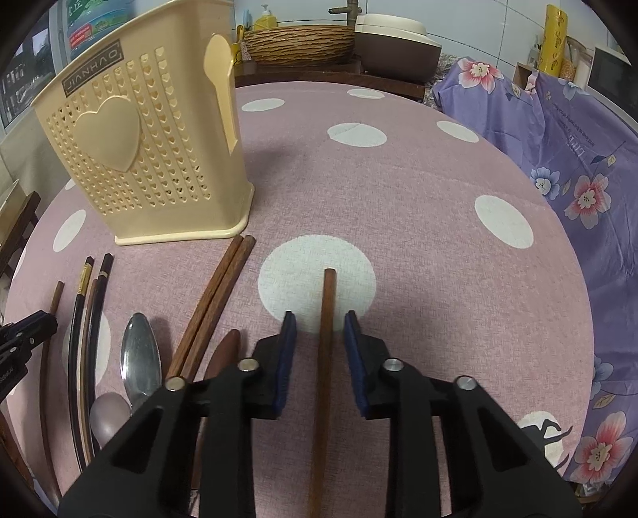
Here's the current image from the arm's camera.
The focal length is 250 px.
Prompt: What's the camera's distance to the surface at (310, 159)? Reply in plain English.
Response: Around 227 mm.

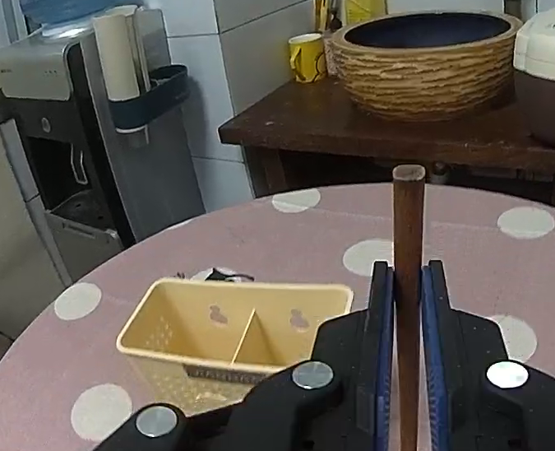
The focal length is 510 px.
Prompt: What's the camera's distance to the surface at (440, 15)? Reply in plain English.
Response: Around 1019 mm.

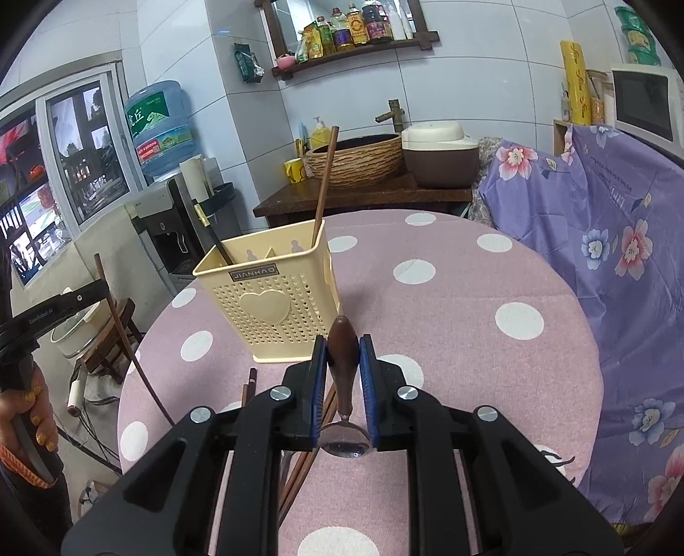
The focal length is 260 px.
Prompt: What's the camera's distance to the surface at (224, 187)? Reply in plain English.
Response: Around 939 mm.

